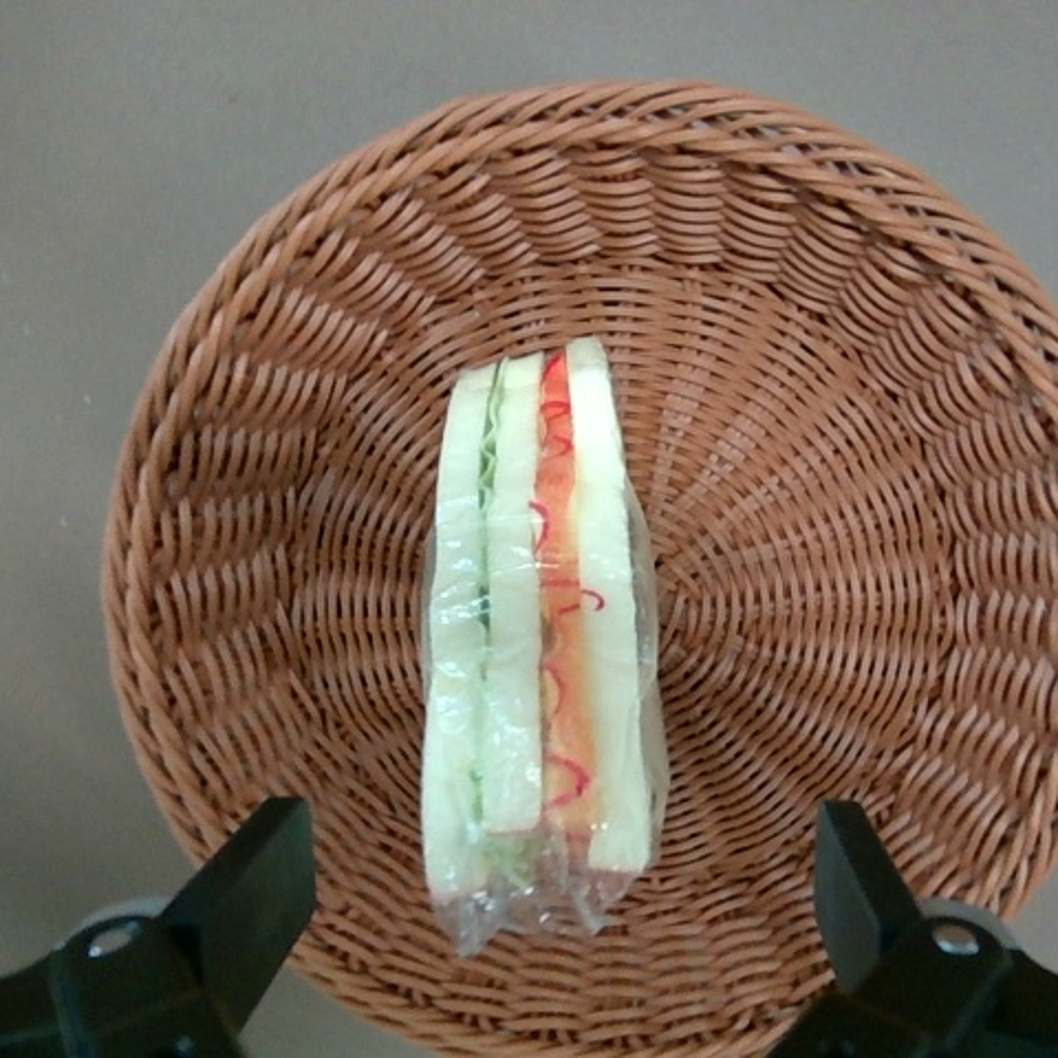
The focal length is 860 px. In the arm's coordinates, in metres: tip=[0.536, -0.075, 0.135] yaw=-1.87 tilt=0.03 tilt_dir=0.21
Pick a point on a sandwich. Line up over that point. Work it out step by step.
Sandwich: pixel (538, 673)
Where the gripper would land: (577, 777)
Error right in the image ≈ -0.009 m
Error up in the image ≈ 0.019 m
Image right, in the arm's axes = (cos(yaw), sin(yaw)) = (cos(-1.87), sin(-1.87)) = (-0.295, -0.956)
Image up, in the arm's axes = (-sin(yaw), cos(yaw)) = (0.956, -0.295)
Move = error right * image right + error up * image up = -0.009 * (-0.295, -0.956) + 0.019 * (0.956, -0.295) = (0.021, 0.003) m
Goal = tip + move = (0.536, -0.075) + (0.021, 0.003) = (0.557, -0.072) m
Length of the move = sqrt(0.021^2 + 0.003^2) = 0.021 m
Lined up already (within 0.02 m)? 0.021 >= 0.02, so no
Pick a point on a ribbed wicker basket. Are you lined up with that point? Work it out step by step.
Ribbed wicker basket: pixel (915, 508)
Where the gripper would land: (577, 777)
Error right in the image ≈ 0.103 m
Error up in the image ≈ 0.045 m
Image right, in the arm's axes = (cos(yaw), sin(yaw)) = (cos(-1.87), sin(-1.87)) = (-0.295, -0.956)
Image up, in the arm's axes = (-sin(yaw), cos(yaw)) = (0.956, -0.295)
Move = error right * image right + error up * image up = 0.103 * (-0.295, -0.956) + 0.045 * (0.956, -0.295) = (0.013, -0.112) m
Goal = tip + move = (0.536, -0.075) + (0.013, -0.112) = (0.549, -0.187) m
Length of the move = sqrt(0.013^2 + (-0.112)^2) = 0.113 m
Lined up (within 0.02 m)? 0.113 >= 0.02, so no
